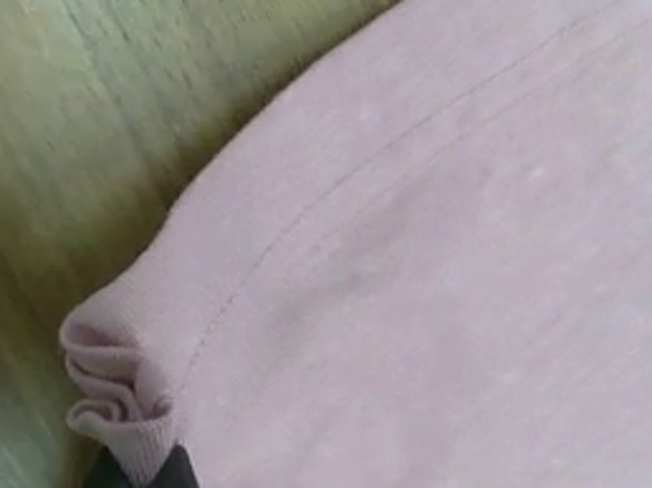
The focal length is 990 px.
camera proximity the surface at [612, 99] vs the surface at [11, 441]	surface at [11, 441]
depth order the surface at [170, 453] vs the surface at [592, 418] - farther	surface at [592, 418]
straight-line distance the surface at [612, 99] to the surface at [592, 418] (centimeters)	6.1
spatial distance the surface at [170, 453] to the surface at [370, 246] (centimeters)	5.5
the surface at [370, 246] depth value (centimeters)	17.4
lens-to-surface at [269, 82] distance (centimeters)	16.5
